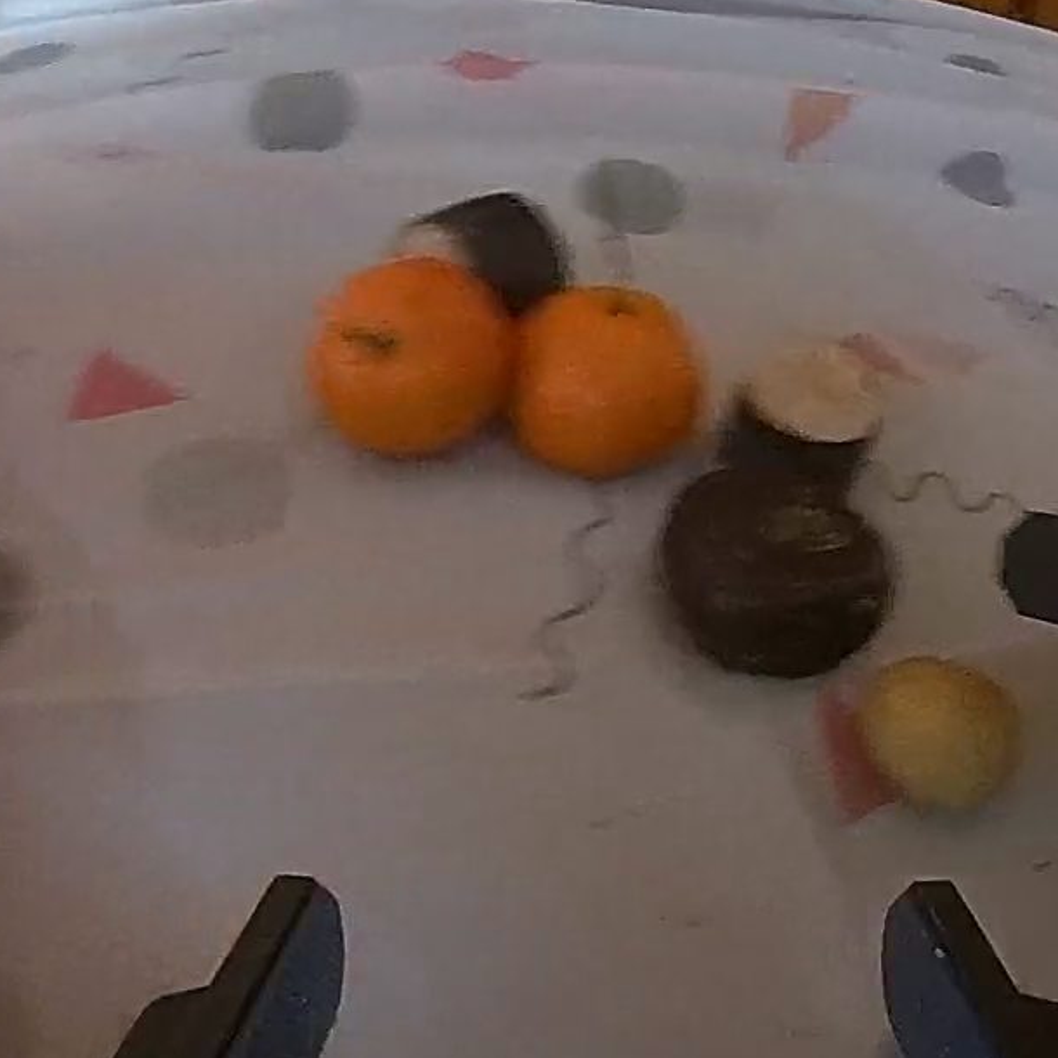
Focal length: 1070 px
> If a spotlight sweeping sideways lit the dark round fruit at (x=776, y=573) first and then the small yellow fruit at (x=940, y=731), which way was it moving, right or left?
right
> If the camera photo were rotated 180 degrees, which side of the small yellow fruit at (x=940, y=731) would the dark round fruit at (x=776, y=573) appear on: right or left?
right
